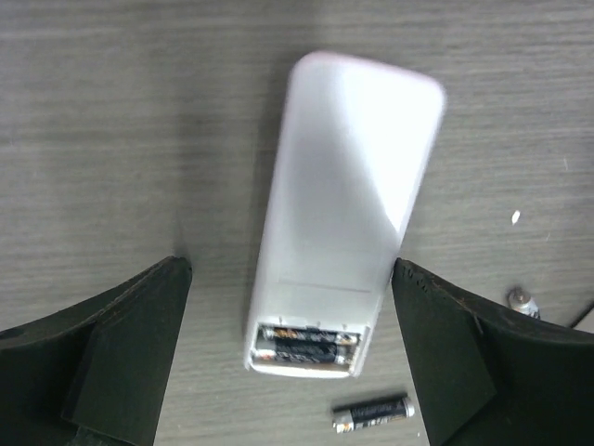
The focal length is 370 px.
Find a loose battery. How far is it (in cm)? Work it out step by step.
Position in the image: (372, 413)
Endpoints: (333, 422), (413, 403)
Apparent size = sqrt((413 - 333)**2 + (422 - 403)**2) = 82 px
Real size ~ 4.3 cm
Distance = focal length * real size / apparent size = 370 * 4.3 / 82 = 19.4 cm
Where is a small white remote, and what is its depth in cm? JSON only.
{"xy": [343, 203], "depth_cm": 13.1}
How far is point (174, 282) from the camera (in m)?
0.13
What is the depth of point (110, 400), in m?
0.09
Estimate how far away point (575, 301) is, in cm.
18.4
